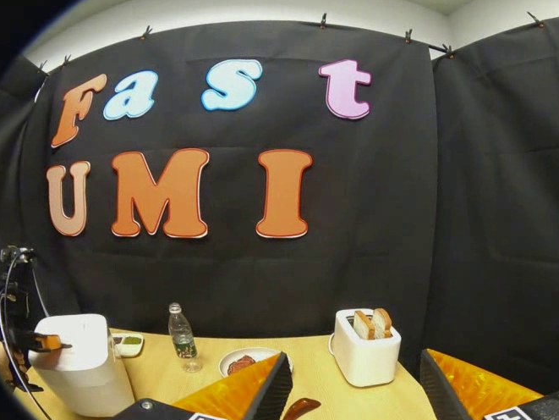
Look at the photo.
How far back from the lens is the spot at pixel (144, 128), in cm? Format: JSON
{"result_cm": 83.0}
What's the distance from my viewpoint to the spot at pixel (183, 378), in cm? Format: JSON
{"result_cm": 57.3}
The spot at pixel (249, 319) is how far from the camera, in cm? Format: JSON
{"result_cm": 86.4}
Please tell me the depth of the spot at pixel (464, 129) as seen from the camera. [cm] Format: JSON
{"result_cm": 77.1}
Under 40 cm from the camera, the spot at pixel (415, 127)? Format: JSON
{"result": false}
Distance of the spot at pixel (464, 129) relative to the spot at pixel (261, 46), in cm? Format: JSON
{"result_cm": 82.9}
